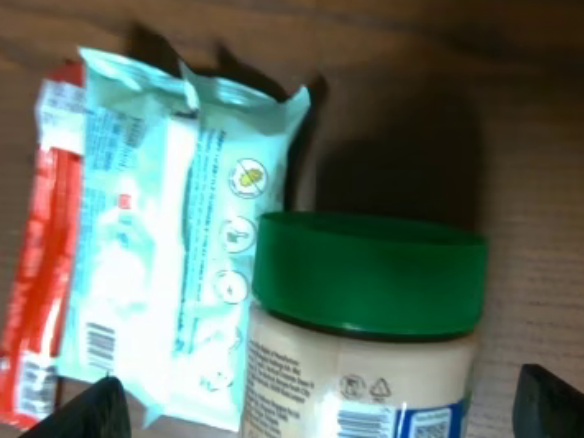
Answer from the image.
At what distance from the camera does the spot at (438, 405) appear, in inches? 4.9 inches
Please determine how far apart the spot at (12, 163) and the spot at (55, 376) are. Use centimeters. 8.9 centimeters
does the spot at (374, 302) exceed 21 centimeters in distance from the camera no
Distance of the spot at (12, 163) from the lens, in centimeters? 22.5 centimeters
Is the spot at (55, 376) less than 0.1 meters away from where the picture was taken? no
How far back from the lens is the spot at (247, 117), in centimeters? 17.6 centimeters
